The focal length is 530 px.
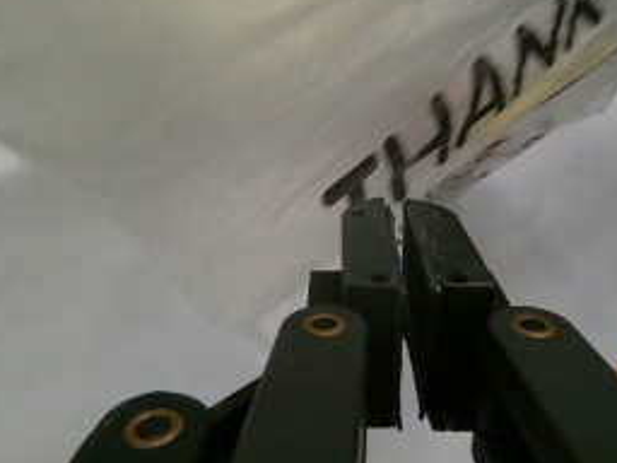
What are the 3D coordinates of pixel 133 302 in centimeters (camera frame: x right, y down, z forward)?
(-8.7, 3.6, 26.8)

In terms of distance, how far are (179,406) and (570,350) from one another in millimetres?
49

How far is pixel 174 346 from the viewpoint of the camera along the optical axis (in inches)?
10.38

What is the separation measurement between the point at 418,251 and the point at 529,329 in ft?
0.083

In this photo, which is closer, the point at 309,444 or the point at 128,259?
the point at 309,444

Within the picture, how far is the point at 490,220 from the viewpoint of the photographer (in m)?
0.385

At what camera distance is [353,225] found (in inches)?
3.97

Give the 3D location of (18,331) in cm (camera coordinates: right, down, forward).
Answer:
(-13.1, 4.5, 24.4)

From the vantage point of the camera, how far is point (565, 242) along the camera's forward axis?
1.317 feet

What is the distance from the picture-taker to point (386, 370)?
0.080m

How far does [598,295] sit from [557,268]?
0.128ft

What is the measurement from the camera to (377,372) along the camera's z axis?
80 mm

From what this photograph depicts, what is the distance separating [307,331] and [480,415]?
0.098 feet

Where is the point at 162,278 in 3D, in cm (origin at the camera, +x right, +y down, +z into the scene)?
(-7.6, 2.5, 27.9)

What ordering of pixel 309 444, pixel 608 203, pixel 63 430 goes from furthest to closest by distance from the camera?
pixel 608 203
pixel 63 430
pixel 309 444

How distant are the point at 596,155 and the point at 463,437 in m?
0.323

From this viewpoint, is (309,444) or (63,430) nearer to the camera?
(309,444)

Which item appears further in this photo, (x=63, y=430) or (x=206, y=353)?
(x=206, y=353)

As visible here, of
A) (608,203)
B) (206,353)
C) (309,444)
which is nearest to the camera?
(309,444)

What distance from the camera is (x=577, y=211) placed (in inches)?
16.77

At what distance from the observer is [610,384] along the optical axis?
0.190 feet

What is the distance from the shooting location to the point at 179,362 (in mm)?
260

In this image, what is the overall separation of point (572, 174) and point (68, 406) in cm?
41.9
